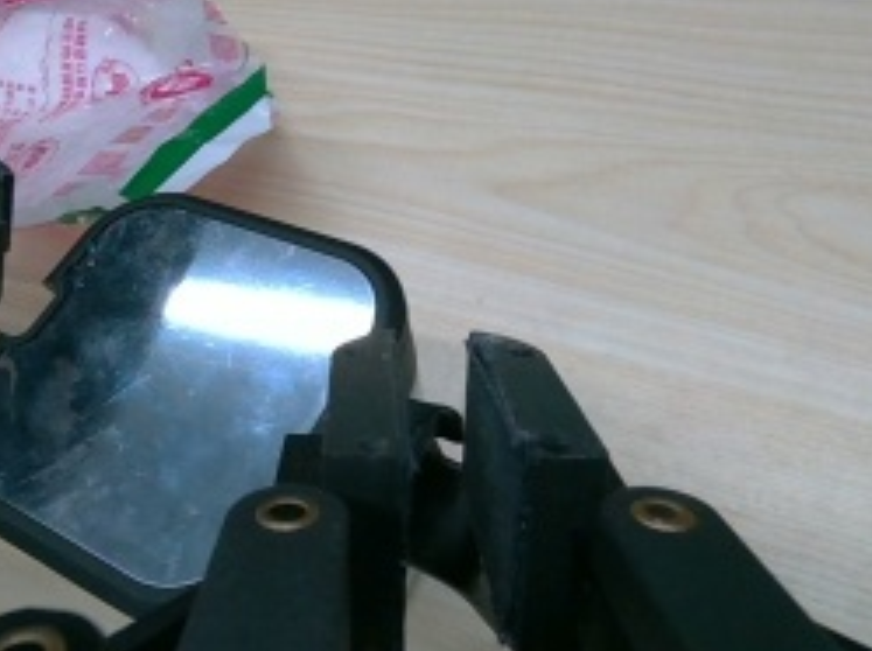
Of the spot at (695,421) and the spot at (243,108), the spot at (243,108) is higher.
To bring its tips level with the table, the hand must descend 9 cm.
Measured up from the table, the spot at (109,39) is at 5 cm.
